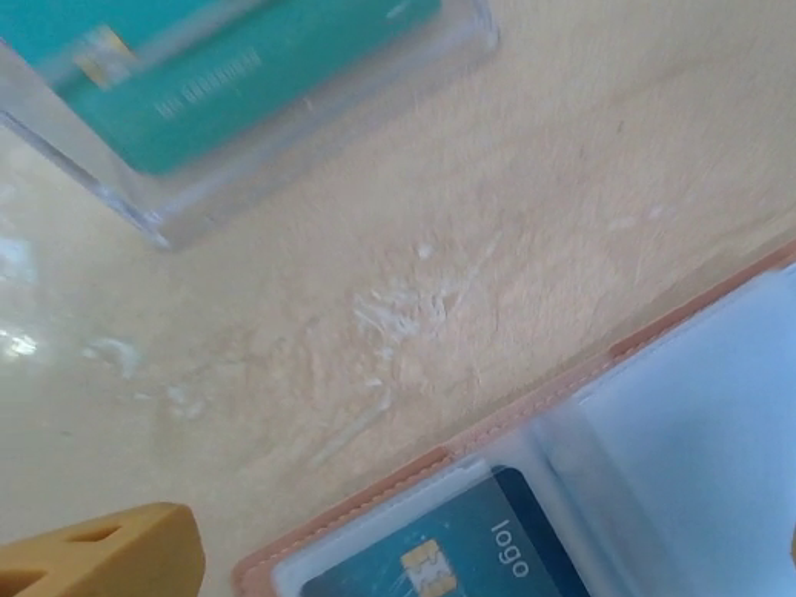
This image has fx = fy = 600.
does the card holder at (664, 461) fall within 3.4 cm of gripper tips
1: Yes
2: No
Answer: 2
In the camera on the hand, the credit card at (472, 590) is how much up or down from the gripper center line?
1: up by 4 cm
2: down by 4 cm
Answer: 2
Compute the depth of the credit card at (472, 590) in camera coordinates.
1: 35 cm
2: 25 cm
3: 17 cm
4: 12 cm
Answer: 4
